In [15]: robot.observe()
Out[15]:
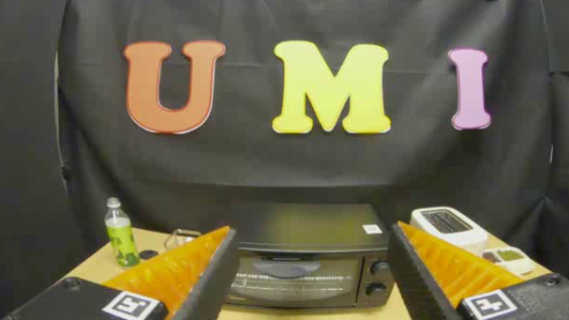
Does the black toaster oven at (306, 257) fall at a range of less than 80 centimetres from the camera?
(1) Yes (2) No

(1)

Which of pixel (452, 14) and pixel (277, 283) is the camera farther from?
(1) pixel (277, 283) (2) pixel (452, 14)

(2)

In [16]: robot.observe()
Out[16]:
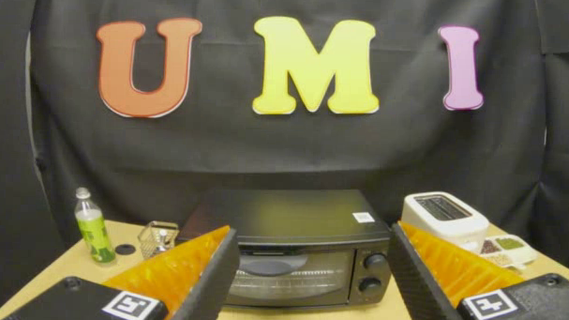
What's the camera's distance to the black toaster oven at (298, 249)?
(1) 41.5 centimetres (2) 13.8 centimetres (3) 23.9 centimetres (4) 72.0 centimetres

(1)

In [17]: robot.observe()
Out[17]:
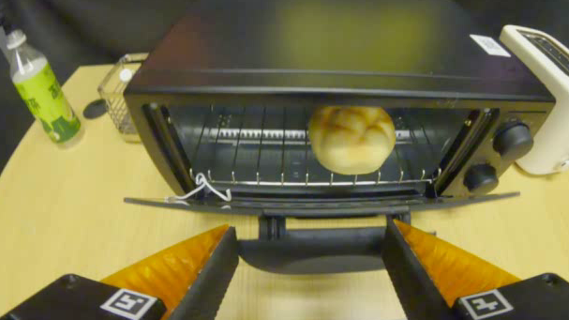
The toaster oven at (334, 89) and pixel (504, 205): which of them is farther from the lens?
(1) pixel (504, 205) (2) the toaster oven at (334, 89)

(1)

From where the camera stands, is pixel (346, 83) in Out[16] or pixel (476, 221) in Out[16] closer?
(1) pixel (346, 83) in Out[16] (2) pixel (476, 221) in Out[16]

(2)

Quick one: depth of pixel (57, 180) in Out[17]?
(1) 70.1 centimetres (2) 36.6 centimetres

(2)

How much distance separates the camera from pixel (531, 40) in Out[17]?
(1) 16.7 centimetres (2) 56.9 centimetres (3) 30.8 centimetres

(3)

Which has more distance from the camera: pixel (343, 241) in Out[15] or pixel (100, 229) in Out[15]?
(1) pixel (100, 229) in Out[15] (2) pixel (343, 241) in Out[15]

(1)

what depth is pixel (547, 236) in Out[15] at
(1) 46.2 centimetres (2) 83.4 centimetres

(2)

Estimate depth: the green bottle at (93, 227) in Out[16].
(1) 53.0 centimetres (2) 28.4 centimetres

(1)

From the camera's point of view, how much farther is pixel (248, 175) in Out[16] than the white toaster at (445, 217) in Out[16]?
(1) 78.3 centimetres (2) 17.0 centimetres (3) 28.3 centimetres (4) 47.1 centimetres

(3)

